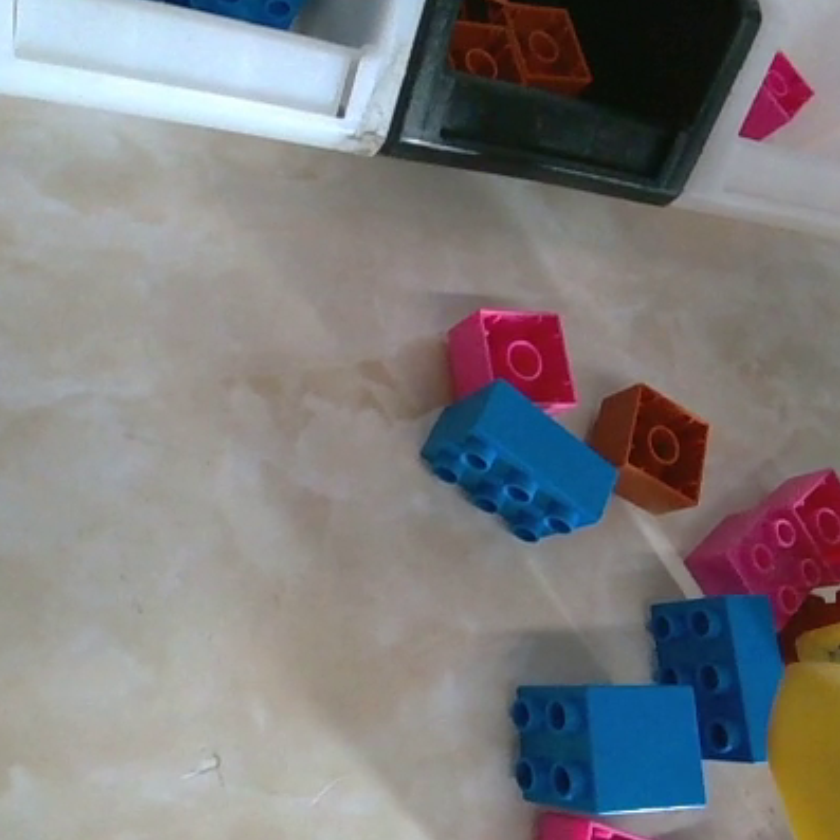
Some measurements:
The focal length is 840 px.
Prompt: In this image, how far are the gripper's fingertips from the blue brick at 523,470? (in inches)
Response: approx. 5.9 inches

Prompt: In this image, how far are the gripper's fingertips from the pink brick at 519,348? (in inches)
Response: approx. 7.2 inches

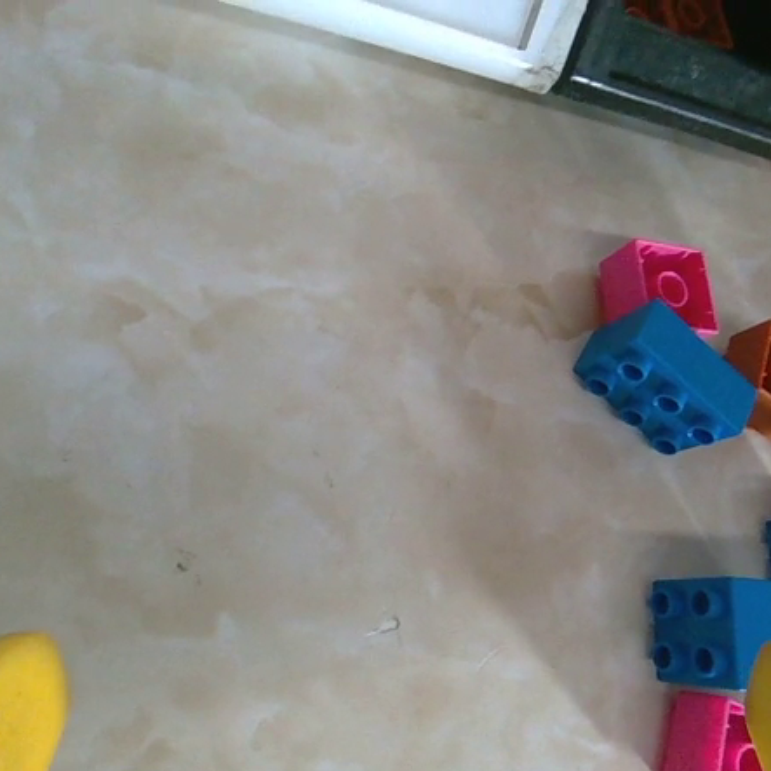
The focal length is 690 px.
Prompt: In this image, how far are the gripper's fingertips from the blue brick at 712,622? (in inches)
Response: approx. 5.6 inches

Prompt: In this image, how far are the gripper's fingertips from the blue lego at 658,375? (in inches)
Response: approx. 6.0 inches

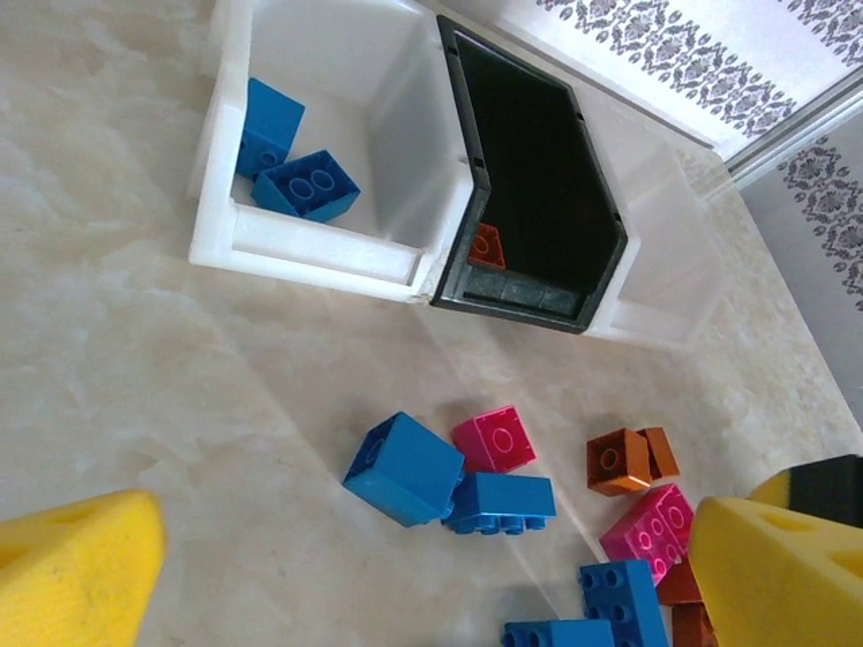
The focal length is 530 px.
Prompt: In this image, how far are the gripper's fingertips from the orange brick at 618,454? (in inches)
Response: approx. 10.1 inches

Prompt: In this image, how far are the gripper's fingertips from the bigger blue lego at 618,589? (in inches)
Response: approx. 8.9 inches

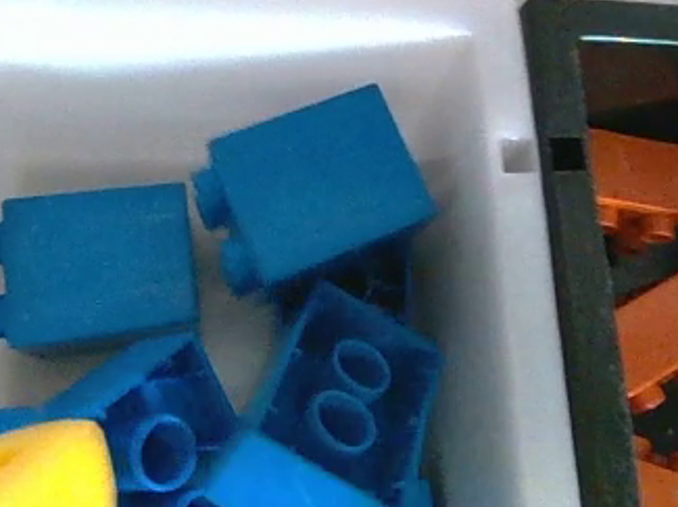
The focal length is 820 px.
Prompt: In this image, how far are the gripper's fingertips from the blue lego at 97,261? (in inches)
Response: approx. 4.3 inches

